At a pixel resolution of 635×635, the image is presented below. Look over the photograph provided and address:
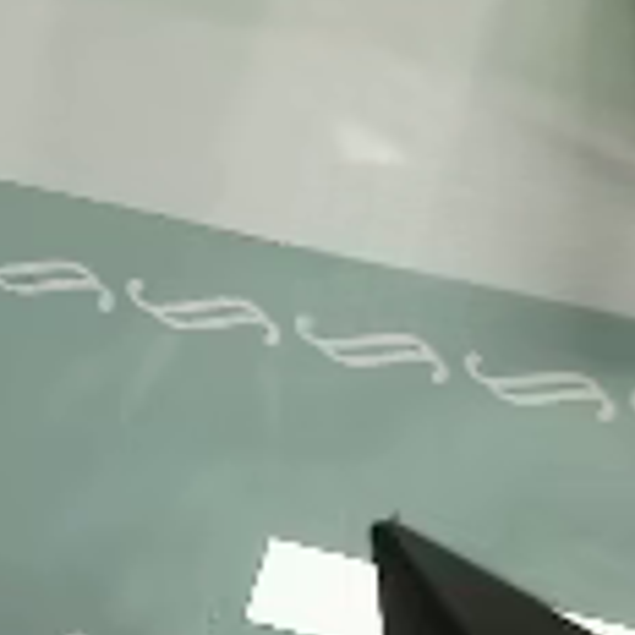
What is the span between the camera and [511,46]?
246 mm

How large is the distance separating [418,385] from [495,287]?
0.026 m

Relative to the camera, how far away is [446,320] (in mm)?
268

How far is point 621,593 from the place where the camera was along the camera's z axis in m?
0.297

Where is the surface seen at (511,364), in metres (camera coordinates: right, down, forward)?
(0.040, 0.010, 0.272)

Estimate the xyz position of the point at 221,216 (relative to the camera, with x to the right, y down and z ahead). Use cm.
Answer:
(-2.0, -2.1, 26.3)

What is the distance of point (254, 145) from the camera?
0.257 meters

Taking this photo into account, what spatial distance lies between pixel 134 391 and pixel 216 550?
0.143 ft

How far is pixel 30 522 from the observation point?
28.7 centimetres

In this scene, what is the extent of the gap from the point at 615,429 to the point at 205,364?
8.8 cm

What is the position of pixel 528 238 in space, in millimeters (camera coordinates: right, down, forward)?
(42, -16, 262)

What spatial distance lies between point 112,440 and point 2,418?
0.084 feet

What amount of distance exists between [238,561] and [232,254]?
0.245ft

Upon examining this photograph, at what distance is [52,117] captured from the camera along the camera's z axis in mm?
252

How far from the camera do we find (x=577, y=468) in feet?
0.929

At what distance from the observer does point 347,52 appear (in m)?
0.246

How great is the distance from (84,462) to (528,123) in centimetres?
12.0

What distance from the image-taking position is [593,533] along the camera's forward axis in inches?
11.42
